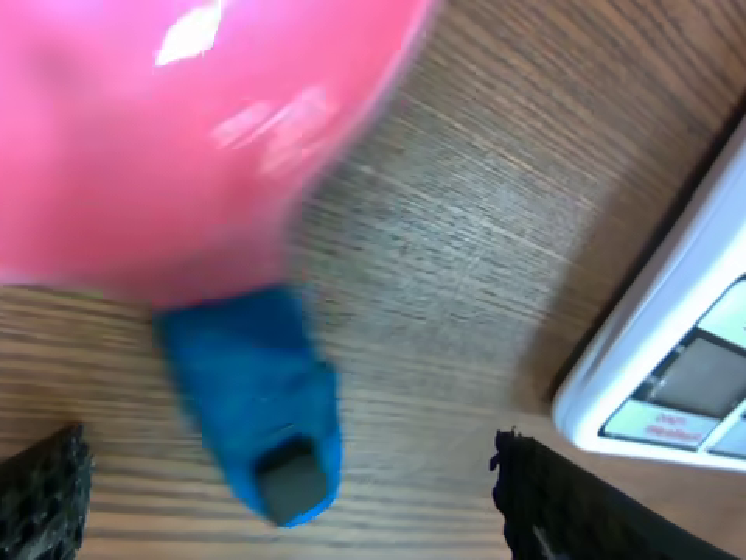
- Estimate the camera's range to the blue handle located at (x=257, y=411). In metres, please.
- ~0.095 m.
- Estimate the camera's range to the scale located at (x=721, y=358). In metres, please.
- ~0.139 m.
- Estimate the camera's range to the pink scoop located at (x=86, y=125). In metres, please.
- ~0.074 m.
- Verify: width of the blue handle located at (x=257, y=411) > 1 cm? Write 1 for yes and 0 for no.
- 1
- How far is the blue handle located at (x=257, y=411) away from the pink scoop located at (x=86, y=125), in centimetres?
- ~5.7 cm.
